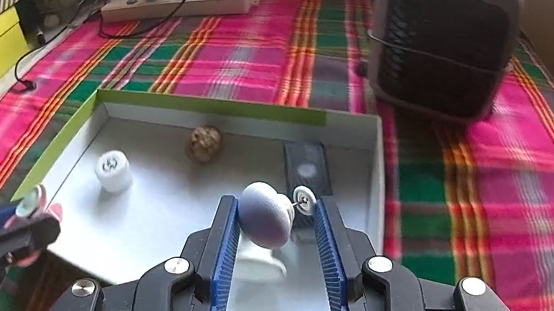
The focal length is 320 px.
The true width of the small white wheel is 0.9 inches.
